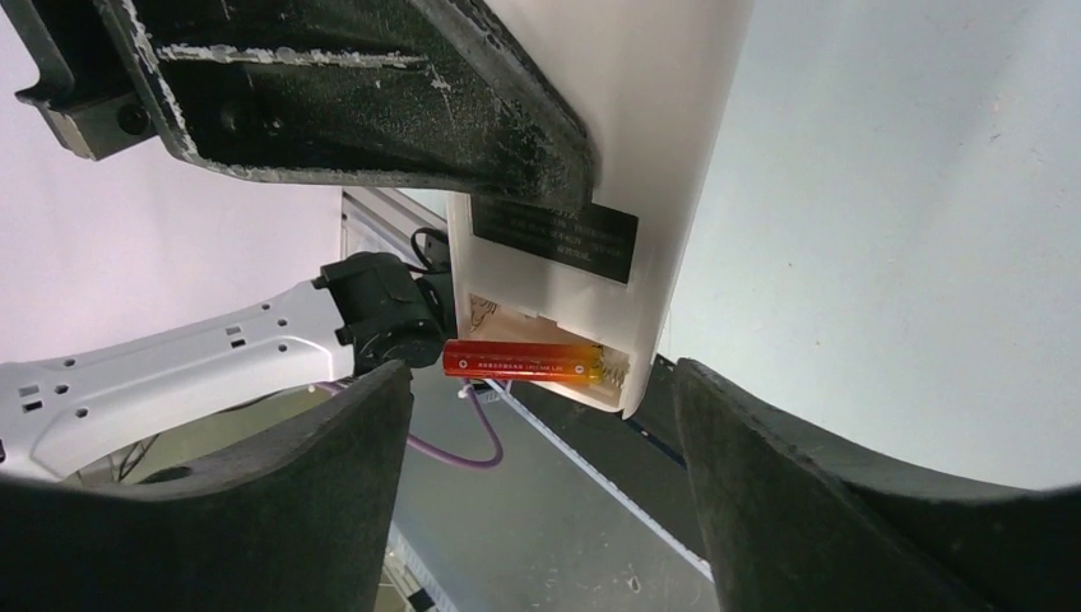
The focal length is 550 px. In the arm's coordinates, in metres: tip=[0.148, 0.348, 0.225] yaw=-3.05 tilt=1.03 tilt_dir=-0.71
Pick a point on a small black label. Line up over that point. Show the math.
Small black label: pixel (583, 239)
Where the gripper would land: (849, 285)
Error right in the picture ~ 0.032 m, ignoring height (the point only appears left of the landing spot because of the viewpoint)
Error up in the picture ~ 0.039 m
Picture right, in the arm's axes = (cos(yaw), sin(yaw)) = (cos(-3.05), sin(-3.05)) = (-0.996, -0.091)
Picture up, in the arm's axes = (-sin(yaw), cos(yaw)) = (0.091, -0.996)
Move = error right * picture right + error up * picture up = 0.032 * (-0.996, -0.091) + 0.039 * (0.091, -0.996) = (-0.028, -0.042) m
Target = tip + move = (0.148, 0.348) + (-0.028, -0.042) = (0.120, 0.306) m
Length of the move = sqrt((-0.028)**2 + (-0.042)**2) = 0.050 m
Lined up before moving (within 0.02 m)? 0.050 >= 0.02, so no
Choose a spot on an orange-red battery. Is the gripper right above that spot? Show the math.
Orange-red battery: pixel (569, 364)
Where the gripper would land: (849, 285)
Error right in the picture ~ 0.014 m, ignoring height (the point only appears left of the landing spot because of the viewpoint)
Error up in the picture ~ 0.006 m, ignoring height (the point only appears below the landing spot because of the viewpoint)
Picture right, in the arm's axes = (cos(yaw), sin(yaw)) = (cos(-3.05), sin(-3.05)) = (-0.996, -0.091)
Picture up, in the arm's axes = (-sin(yaw), cos(yaw)) = (0.091, -0.996)
Move = error right * picture right + error up * picture up = 0.014 * (-0.996, -0.091) + 0.006 * (0.091, -0.996) = (-0.013, -0.007) m
Target = tip + move = (0.148, 0.348) + (-0.013, -0.007) = (0.135, 0.341) m
Length of the move = sqrt((-0.013)**2 + (-0.007)**2) = 0.015 m
Lined up (within 0.02 m)? 0.015 < 0.02, so yes
